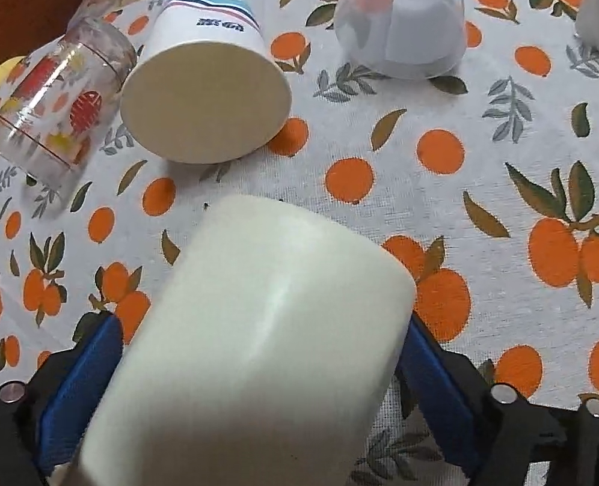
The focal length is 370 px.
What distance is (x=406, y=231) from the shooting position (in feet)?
0.47

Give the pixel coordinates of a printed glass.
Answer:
(62,107)

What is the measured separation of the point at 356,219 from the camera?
149 mm

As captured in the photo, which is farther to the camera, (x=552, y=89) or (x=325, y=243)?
(x=552, y=89)

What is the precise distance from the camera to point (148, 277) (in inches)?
6.61

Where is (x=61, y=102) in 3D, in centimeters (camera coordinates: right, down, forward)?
(-13.4, -7.9, 16.8)

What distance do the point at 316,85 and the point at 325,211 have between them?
0.07 m

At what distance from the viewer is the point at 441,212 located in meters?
0.14

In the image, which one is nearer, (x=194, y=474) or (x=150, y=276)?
(x=194, y=474)

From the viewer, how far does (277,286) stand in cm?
8.2

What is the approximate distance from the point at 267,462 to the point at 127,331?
0.389 feet

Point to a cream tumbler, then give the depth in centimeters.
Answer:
[254, 390], 7.5 centimeters

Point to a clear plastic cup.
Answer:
(405, 5)

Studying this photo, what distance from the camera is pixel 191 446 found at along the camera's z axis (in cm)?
7.0

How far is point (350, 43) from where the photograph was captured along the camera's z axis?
150 millimetres

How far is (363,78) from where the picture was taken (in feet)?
0.55

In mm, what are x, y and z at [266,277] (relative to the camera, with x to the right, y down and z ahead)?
(-7, 8, 83)

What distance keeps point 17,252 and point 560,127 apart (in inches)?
12.94

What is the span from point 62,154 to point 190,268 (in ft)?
0.51

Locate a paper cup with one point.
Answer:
(206,95)

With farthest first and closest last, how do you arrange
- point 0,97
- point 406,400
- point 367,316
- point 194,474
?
point 0,97 → point 406,400 → point 367,316 → point 194,474
